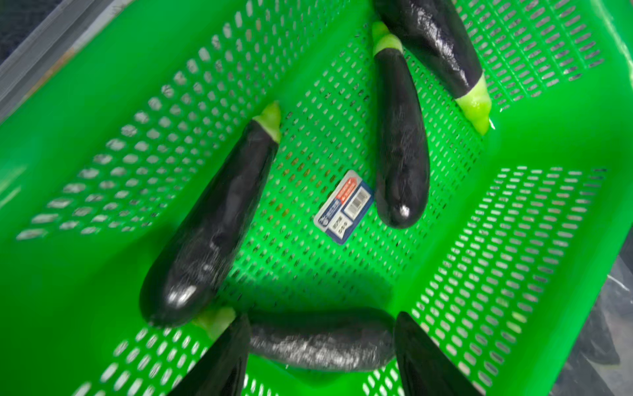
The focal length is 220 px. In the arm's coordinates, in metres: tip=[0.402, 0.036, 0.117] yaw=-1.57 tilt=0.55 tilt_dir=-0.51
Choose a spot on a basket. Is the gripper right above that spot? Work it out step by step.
Basket: at (513, 302)
Going straight down, the gripper lands at: (287, 262)
Gap right in the picture ~ 0.145 m
Gap up in the picture ~ -0.018 m
Picture right, in the arm's axes = (cos(yaw), sin(yaw)) = (cos(-1.57), sin(-1.57)) = (0.001, -1.000)
Picture up, in the arm's axes = (-sin(yaw), cos(yaw)) = (1.000, 0.001)
Move = gap right * picture right + gap up * picture up = 0.145 * (0.001, -1.000) + (-0.018) * (1.000, 0.001) = (-0.018, -0.145) m
Target = tip + move = (0.402, 0.036) + (-0.018, -0.145) = (0.384, -0.109) m
Distance to move = sqrt((-0.018)**2 + (-0.145)**2) = 0.146 m
Lined up (within 0.02 m)? 0.146 >= 0.02, so no
